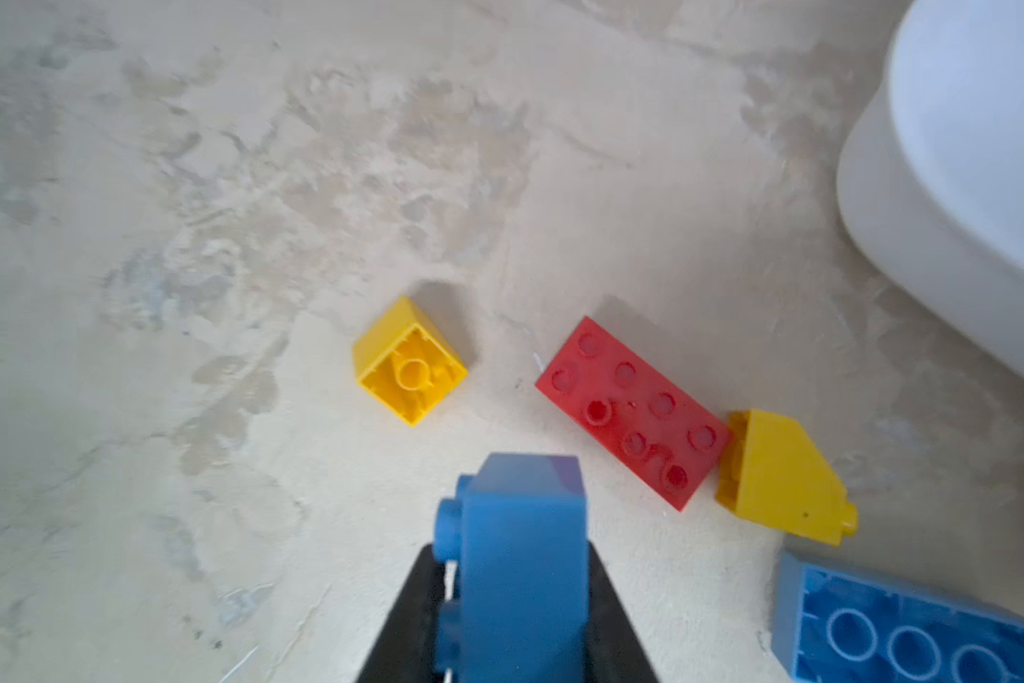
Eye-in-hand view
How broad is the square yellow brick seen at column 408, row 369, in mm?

roughly 39mm

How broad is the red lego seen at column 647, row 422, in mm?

roughly 31mm

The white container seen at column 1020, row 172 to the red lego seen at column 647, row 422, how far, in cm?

Approximately 16.2cm.

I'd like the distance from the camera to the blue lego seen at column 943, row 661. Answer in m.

Depth: 0.142m.

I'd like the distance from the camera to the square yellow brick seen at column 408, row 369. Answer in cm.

I'd say 19.0cm.

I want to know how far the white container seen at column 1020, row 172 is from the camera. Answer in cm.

Close to 17.6cm.

